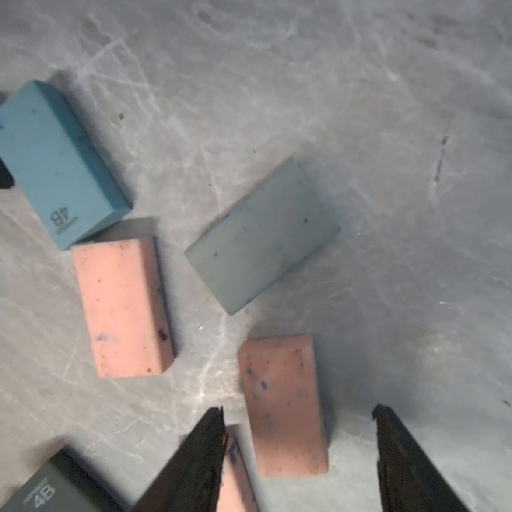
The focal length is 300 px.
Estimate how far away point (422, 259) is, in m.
0.096
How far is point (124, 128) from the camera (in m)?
0.099
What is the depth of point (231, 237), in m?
0.091
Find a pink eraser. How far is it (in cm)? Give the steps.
Position in the image: (118, 276)
Edge pixels: (112, 241), (135, 376)
Span in the image = sqrt((135 - 112)^2 + (376 - 241)^2) = 137 px
Real span ≈ 4.4 cm
Depth = focal length * real span / span in the image = 300 * 4.4 / 137 = 9.6 cm
